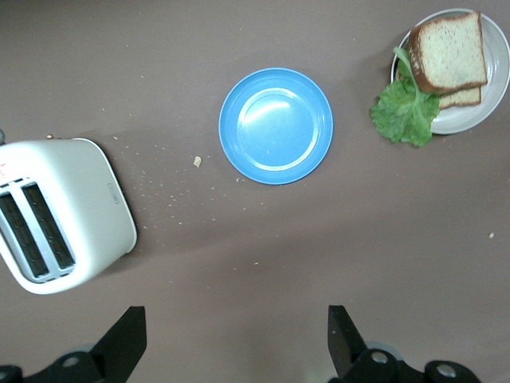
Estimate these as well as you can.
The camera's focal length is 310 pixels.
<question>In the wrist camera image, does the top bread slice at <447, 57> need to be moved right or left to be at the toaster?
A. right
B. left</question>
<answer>B.</answer>
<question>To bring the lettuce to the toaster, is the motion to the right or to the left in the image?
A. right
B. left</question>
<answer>B.</answer>
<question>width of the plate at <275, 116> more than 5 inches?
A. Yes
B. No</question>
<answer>A.</answer>
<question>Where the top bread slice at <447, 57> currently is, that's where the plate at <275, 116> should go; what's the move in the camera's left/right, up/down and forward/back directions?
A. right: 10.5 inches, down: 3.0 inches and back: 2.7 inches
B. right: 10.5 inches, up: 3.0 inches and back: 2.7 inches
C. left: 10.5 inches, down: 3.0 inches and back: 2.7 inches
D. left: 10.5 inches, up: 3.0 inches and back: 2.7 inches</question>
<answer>B.</answer>
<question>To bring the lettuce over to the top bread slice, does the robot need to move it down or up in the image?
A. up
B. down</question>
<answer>A.</answer>
